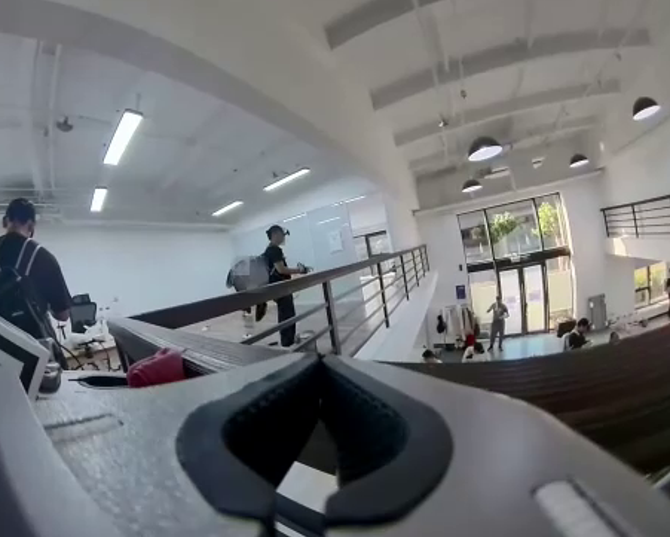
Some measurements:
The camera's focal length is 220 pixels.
how much deeper in the frame is pixel (436,301) than pixel (171,378)
(Unit: m) The additional distance from the camera to pixel (436,301), beyond pixel (171,378), is 6.79 m.
Pixel (161,95) — depth? (Unit: m) Pixel (161,95) appears at a camera distance of 1.98 m.
Work out how far pixel (293,58) is from the camera's viewpoint. (Unit: m) Pixel (293,58) appears at a camera distance of 1.36 m.
How much distance lies between pixel (171,378) and pixel (436,301), point to point? (Unit: m) The actual distance between pixel (171,378) and pixel (436,301) is close to 7.66 m.
